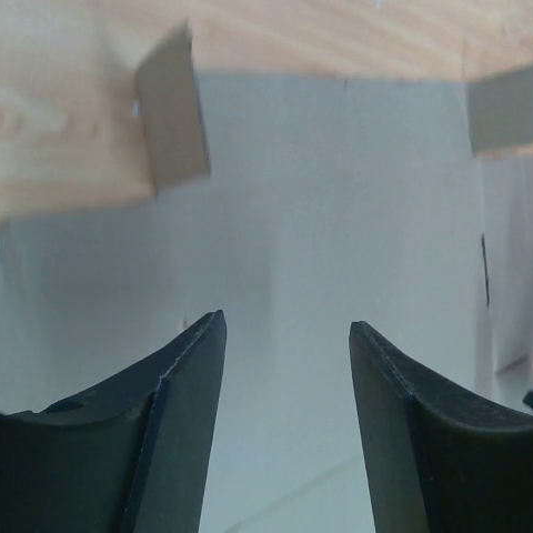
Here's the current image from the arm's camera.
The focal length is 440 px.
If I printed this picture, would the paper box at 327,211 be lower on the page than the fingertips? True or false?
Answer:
False.
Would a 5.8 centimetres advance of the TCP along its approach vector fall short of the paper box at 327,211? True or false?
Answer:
True
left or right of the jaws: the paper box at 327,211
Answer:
From what I can see, right.
